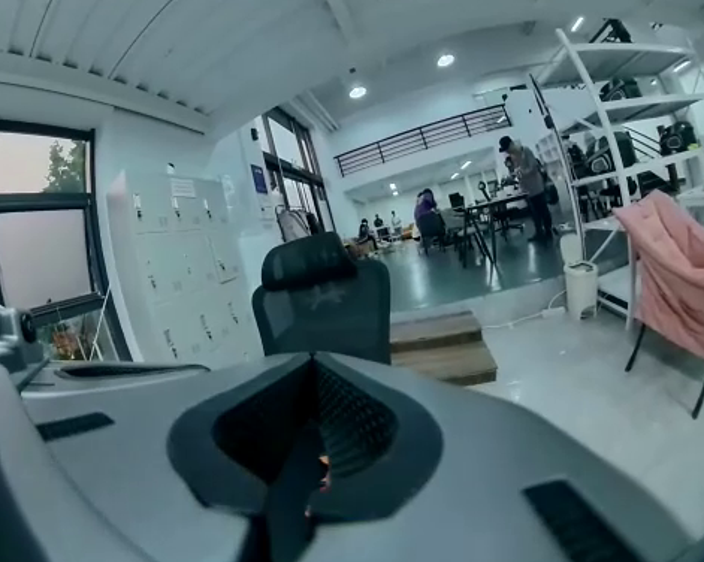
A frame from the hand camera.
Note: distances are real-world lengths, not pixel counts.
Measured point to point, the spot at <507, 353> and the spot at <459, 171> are 5.18 meters apart.
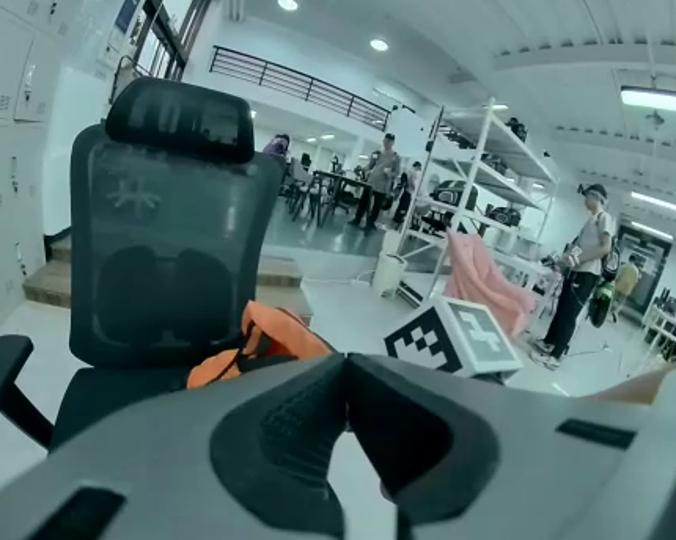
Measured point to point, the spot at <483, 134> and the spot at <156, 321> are 2.25 meters apart.
